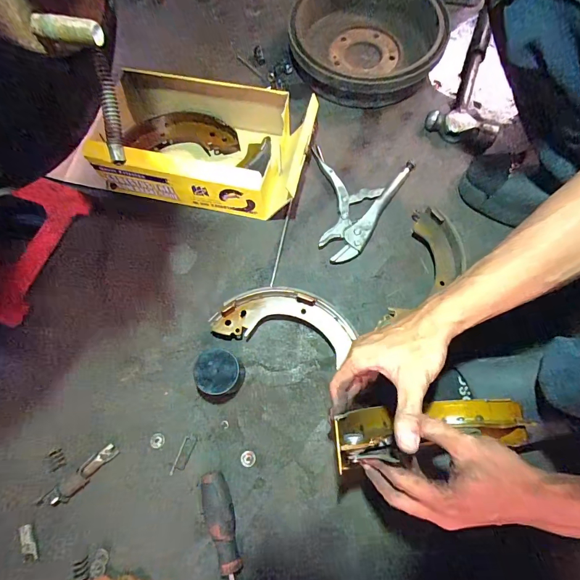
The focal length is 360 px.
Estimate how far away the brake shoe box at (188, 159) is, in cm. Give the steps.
Edge pixels: (48, 176), (317, 100)
Actual size across the view ≈ 46.7 cm
Size in pixels = sqrt((317 - 48)^2 + (176 - 100)^2) = 280 px
Depth = focal length * actual size / size in pixels = 360 * 46.7 / 280 = 60.0 cm
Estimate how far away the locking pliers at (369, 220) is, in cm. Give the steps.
Edge pixels: (412, 162), (332, 263)
Actual size across the view ≈ 21.6 cm
Size in pixels = sqrt((412 - 332)^2 + (263 - 162)^2) = 129 px
Depth = focal length * actual size / size in pixels = 360 * 21.6 / 129 = 60.3 cm
